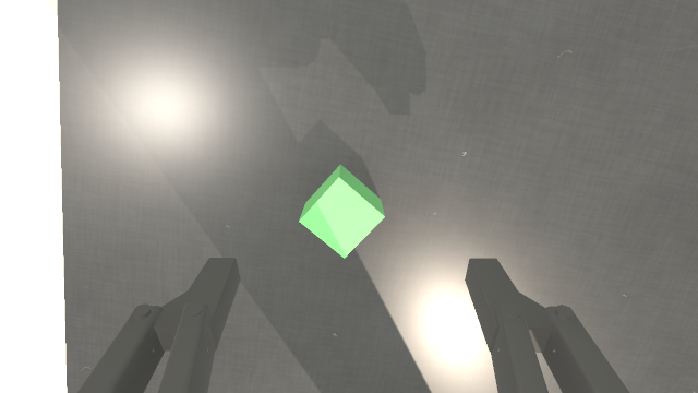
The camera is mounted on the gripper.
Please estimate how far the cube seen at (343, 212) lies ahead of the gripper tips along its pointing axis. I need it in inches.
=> 1.6 inches
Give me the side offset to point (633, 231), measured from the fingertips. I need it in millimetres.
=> 150 millimetres to the right
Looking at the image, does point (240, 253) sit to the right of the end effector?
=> no
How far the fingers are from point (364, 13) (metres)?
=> 0.117 metres
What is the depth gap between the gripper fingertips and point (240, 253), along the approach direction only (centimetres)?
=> 5.9 centimetres
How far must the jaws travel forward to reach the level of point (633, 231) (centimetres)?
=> 6.3 centimetres
